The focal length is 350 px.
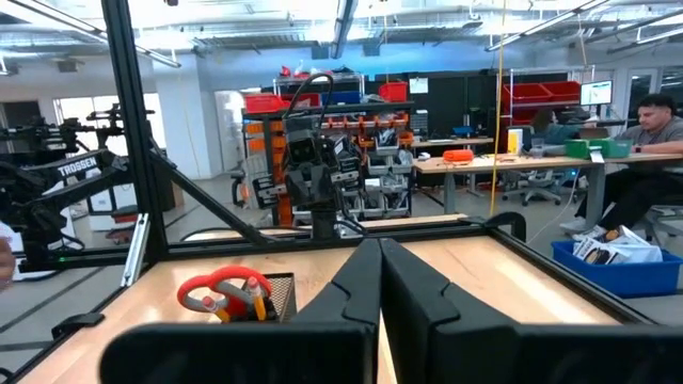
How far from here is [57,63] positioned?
426.4 cm

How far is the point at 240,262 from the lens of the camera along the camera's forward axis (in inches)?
26.90

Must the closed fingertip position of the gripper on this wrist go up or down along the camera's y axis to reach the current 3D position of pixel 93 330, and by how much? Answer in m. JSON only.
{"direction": "down", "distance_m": 0.172}

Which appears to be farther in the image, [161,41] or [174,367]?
[161,41]

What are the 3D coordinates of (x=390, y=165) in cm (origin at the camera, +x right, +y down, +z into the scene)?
(30.9, -18.2, 224.8)

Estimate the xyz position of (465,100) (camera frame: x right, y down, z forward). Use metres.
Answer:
(1.661, -1.256, 4.642)

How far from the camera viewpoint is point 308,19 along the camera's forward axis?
4.61m

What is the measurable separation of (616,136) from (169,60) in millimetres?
5036

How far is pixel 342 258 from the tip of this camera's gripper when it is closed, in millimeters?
582

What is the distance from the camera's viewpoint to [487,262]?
62.1cm

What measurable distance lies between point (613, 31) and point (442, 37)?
2.22m

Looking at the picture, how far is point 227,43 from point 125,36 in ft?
15.42

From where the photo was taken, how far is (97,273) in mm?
2476

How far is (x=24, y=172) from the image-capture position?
2.300ft

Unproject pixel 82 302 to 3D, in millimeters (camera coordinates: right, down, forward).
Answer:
(-1569, 655, 2065)

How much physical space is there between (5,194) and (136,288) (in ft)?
1.19

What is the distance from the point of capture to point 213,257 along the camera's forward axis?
2.369 ft

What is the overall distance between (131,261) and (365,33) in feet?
15.64

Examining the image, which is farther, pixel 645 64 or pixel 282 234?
pixel 645 64

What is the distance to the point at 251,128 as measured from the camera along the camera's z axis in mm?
2710

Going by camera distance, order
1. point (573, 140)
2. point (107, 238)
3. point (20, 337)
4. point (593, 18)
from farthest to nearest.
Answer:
1. point (593, 18)
2. point (107, 238)
3. point (573, 140)
4. point (20, 337)

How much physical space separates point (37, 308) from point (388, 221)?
2.32 metres

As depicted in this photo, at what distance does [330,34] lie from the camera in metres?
4.82

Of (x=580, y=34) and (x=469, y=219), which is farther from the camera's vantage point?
(x=580, y=34)

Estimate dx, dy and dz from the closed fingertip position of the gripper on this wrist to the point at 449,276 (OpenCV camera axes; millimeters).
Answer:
(169, 120, 469)

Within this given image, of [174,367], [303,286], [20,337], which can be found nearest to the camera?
[174,367]

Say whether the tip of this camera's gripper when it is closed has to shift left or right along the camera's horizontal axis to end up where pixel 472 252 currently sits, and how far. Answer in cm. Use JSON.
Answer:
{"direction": "right", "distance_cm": 24.3}
